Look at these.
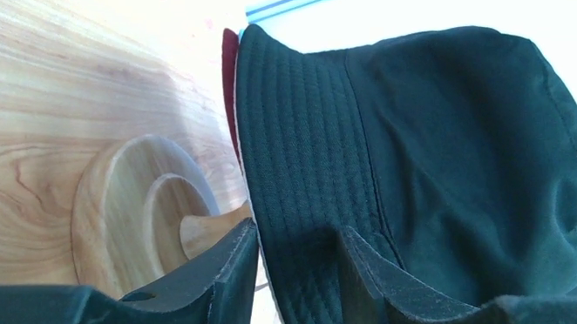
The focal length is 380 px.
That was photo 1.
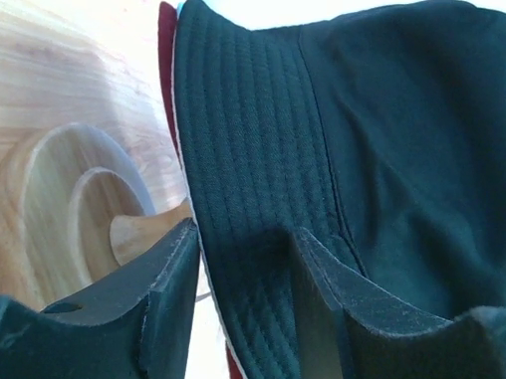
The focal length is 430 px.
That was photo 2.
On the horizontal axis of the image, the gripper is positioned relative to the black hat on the left.
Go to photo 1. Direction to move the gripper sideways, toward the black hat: right.
